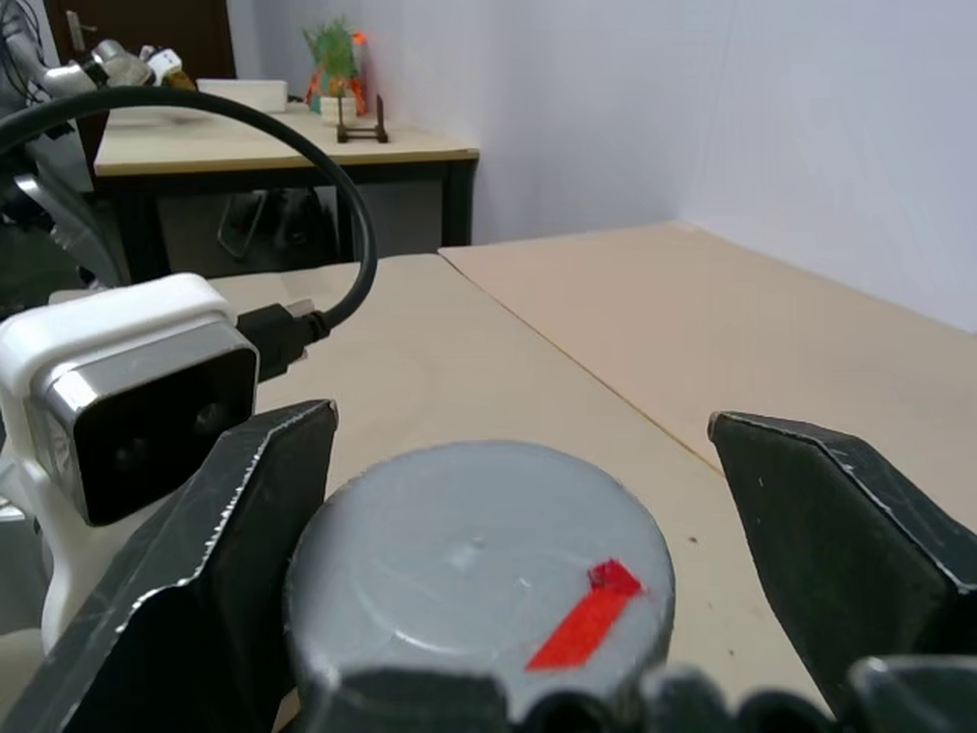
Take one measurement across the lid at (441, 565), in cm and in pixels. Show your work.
Physical size ≈ 4.5 cm
Edges: (302, 540), (673, 609)
Size in pixels = √((673 - 302)² + (609 - 540)²) = 377 px
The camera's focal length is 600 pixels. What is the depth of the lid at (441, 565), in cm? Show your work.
Distance = focal length · physical size / size in pixels = 600 · 4.5 / 377 = 7.2 cm
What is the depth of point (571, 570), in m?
0.074
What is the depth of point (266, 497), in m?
0.070
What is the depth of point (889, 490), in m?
0.066
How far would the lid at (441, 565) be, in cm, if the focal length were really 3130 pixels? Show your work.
Distance = focal length · physical size / size in pixels = 3130 · 4.5 / 377 = 37.4 cm
